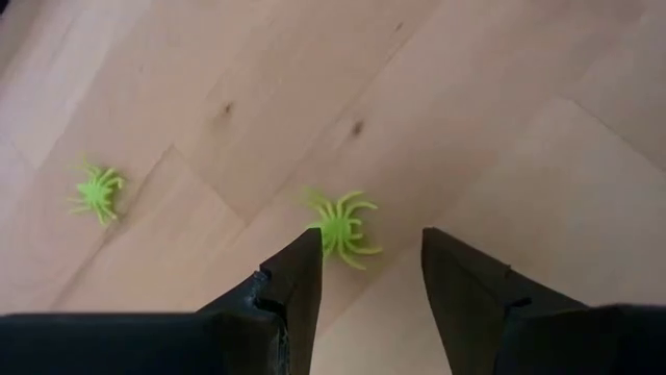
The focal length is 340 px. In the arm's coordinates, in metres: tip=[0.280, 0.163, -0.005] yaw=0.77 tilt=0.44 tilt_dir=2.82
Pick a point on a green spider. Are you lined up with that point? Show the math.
Green spider: at (338, 235)
Where the gripper would land: (368, 248)
Error right in the image ≈ -0.011 m
Error up in the image ≈ 0.004 m
Image right, in the arm's axes = (cos(yaw), sin(yaw)) = (cos(0.77), sin(0.77)) = (0.718, 0.696)
Image up, in the arm's axes = (-sin(yaw), cos(yaw)) = (-0.696, 0.718)
Move = error right × image right + error up × image up = -0.011 × (0.718, 0.696) + 0.004 × (-0.696, 0.718) = (-0.011, -0.005) m
Goal = tip + move = (0.280, 0.163) + (-0.011, -0.005) = (0.269, 0.158) m
Distance to move = √((-0.011)² + (-0.005)²) = 0.012 m
Lined up (within 0.02 m)? 0.012 < 0.02, so yes
